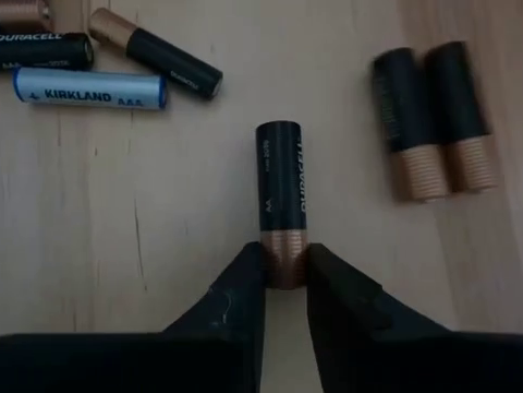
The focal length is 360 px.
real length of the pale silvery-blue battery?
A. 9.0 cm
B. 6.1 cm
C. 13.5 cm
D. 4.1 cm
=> D
